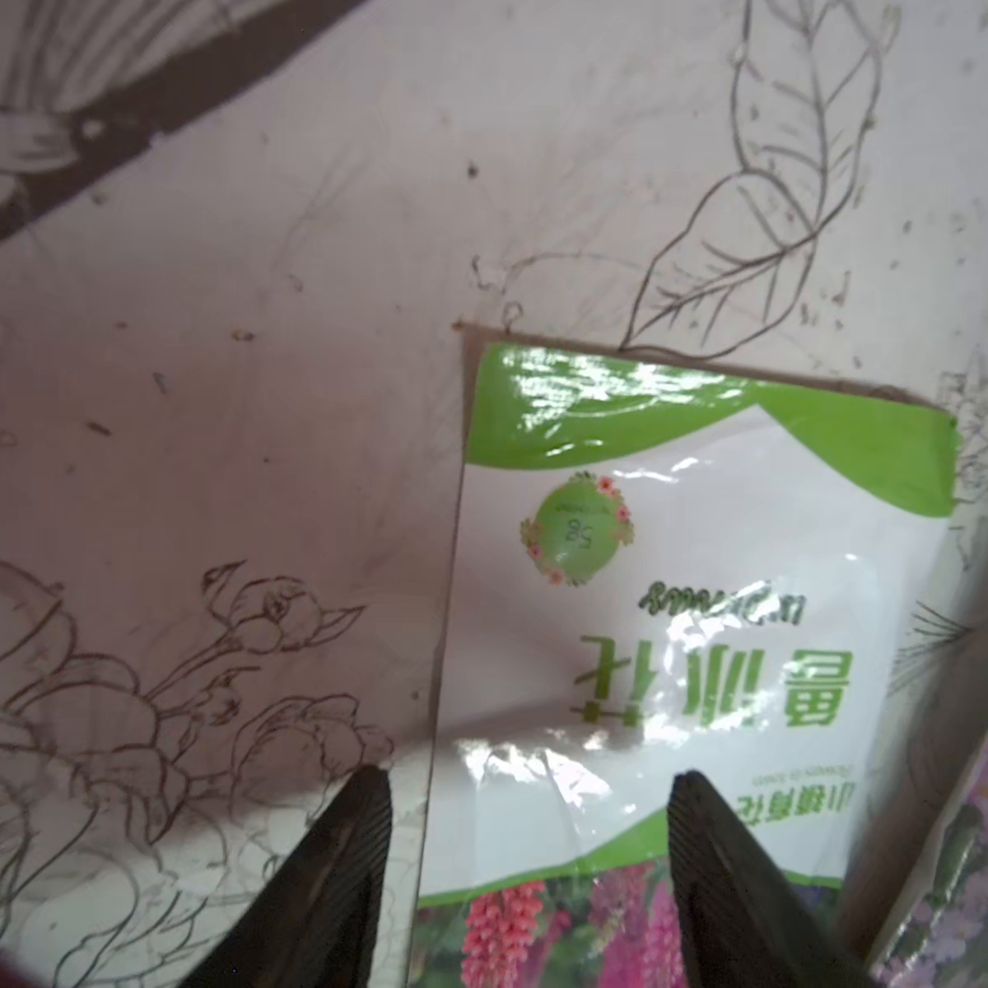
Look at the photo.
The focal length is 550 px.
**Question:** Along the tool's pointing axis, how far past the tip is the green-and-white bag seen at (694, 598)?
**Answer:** 0.026 metres

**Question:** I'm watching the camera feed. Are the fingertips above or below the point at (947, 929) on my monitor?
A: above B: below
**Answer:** A

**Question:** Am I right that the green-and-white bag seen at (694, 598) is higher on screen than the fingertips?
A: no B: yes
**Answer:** B

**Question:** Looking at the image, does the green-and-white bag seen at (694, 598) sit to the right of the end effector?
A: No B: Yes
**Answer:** B

